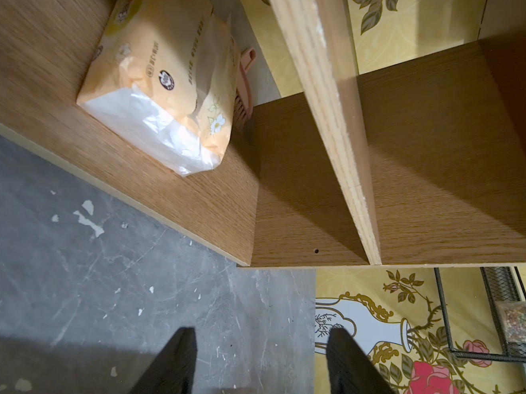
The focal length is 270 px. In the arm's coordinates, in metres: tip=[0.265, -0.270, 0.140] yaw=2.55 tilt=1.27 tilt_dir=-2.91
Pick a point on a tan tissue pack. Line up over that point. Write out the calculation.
Tan tissue pack: at (158, 86)
Where the gripper would land: (39, 321)
Error right in the image ≈ 0.000 m
Error up in the image ≈ 0.123 m
Image right, in the arm's axes = (cos(yaw), sin(yaw)) = (cos(2.55), sin(2.55)) = (-0.830, 0.558)
Image up, in the arm's axes = (-sin(yaw), cos(yaw)) = (-0.558, -0.830)
Move = error right × image right + error up × image up = 0.000 × (-0.830, 0.558) + 0.123 × (-0.558, -0.830) = (-0.069, -0.102) m
Target = tip + move = (0.265, -0.270) + (-0.069, -0.102) = (0.196, -0.372) m
Distance to move = √((-0.069)² + (-0.102)²) = 0.123 m
Lined up already (within 0.02 m)? 0.123 ≥ 0.02, so no
